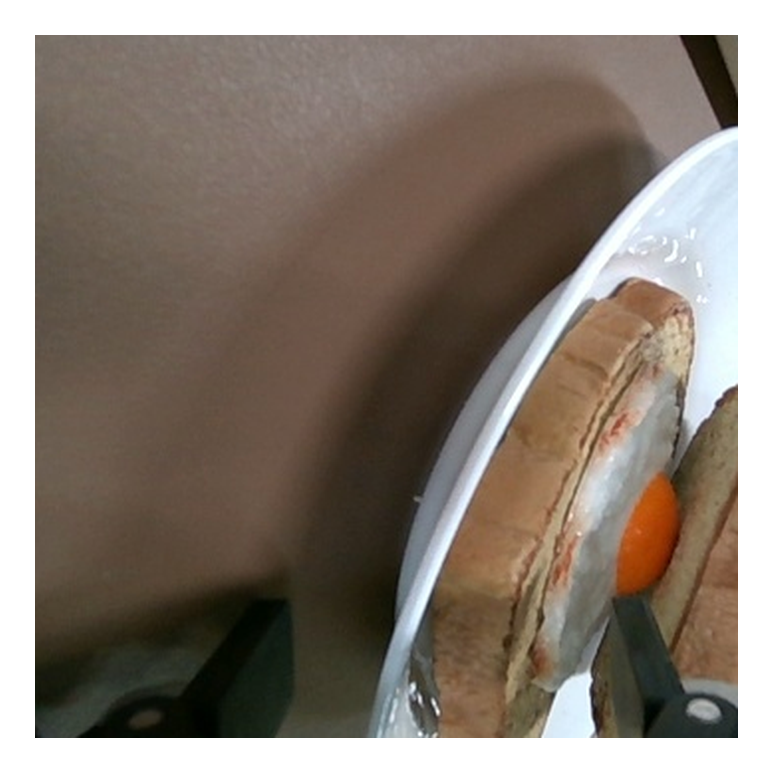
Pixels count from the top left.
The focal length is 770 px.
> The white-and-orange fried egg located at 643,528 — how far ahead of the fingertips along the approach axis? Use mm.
34 mm.
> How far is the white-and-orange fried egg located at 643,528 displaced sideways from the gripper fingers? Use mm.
Right: 48 mm.
